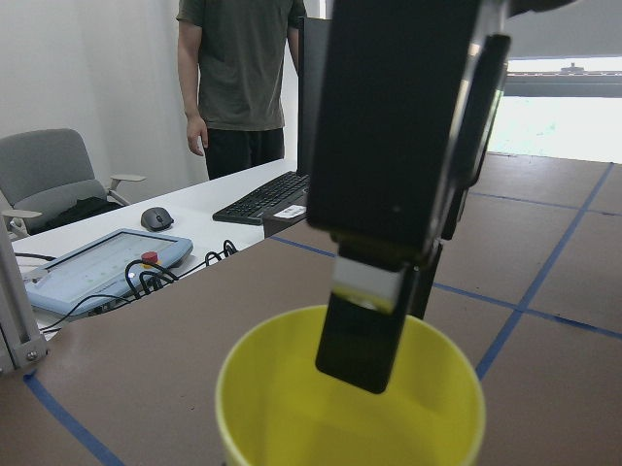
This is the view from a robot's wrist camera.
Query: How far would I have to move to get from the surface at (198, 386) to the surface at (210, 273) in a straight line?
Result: 24.0 cm
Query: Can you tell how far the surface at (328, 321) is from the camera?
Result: 13.9 cm
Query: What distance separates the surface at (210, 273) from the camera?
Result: 64.4 cm
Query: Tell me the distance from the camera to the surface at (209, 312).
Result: 54.6 cm
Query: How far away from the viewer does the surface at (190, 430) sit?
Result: 37.4 cm
